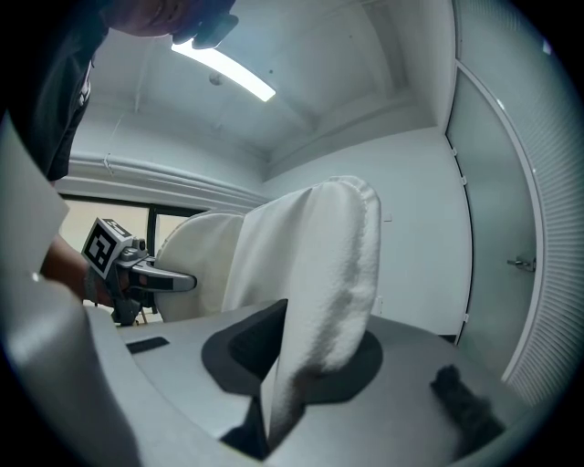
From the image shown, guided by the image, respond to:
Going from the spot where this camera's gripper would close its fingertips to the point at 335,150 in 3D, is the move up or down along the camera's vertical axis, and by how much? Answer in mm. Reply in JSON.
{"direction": "up", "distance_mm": 1388}

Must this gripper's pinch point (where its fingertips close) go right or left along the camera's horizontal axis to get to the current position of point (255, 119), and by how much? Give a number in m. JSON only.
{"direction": "left", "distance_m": 0.744}

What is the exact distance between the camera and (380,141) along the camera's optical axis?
1.519 metres

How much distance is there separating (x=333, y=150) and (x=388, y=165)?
0.935 meters

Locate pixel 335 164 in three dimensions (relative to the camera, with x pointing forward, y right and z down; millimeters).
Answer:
(1959, 630, -1046)

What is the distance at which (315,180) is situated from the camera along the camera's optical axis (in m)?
2.180

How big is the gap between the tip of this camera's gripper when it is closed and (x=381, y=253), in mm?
1759

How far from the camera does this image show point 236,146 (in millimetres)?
2516

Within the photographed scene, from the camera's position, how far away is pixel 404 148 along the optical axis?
1.322 meters

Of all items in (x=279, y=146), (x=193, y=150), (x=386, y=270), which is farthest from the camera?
(x=279, y=146)

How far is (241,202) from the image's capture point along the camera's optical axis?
8.638 feet

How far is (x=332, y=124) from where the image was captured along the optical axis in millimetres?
2087

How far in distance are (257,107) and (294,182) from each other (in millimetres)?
1537

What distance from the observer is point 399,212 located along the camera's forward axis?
1390 millimetres

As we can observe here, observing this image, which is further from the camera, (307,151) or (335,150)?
(307,151)

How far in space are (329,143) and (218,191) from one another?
80.16 inches

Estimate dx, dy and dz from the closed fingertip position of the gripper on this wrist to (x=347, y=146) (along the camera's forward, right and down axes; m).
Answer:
(1.789, 0.838, -1.412)

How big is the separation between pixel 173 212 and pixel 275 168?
7.208ft

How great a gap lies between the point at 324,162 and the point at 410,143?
4.224 feet

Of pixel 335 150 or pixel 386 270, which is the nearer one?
pixel 386 270

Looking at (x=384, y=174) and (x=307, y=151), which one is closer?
(x=384, y=174)

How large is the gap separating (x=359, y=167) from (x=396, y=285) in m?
1.615

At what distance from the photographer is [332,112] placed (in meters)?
2.084

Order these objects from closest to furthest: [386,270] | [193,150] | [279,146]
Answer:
[386,270]
[193,150]
[279,146]

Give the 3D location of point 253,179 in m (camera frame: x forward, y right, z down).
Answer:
(2.832, -0.905, -1.159)

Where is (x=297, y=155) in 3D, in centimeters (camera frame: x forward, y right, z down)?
(251.4, 6.5, -151.8)

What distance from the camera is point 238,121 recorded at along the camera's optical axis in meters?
2.101
